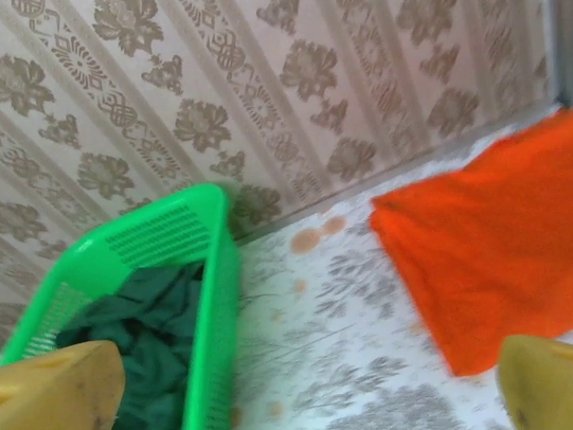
Should the camera swing right or left to carry the dark green t-shirt at (148, 338) away from the centre of the view? -> right
Is the strip of image to the left of the dark green t-shirt at (148, 338) narrower than the strip to its right? -> yes
